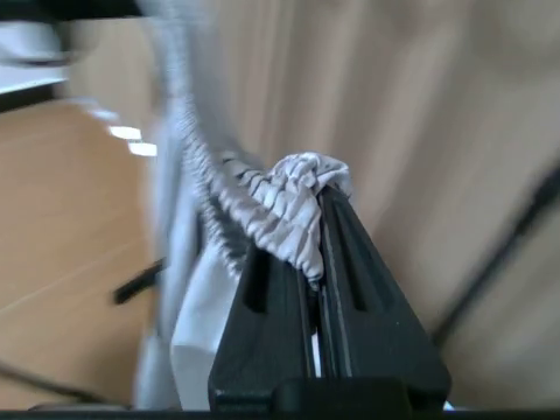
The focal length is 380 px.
In this image, which is closer: the surface at <19, 251> or the surface at <439, 194>?

The surface at <439, 194>.

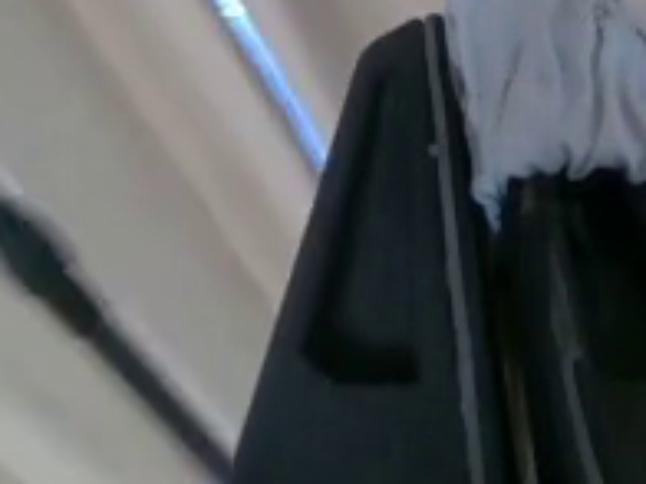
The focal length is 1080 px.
In this image, which is closer: the surface at <196, 228> or the surface at <84, 321>?

The surface at <84, 321>.

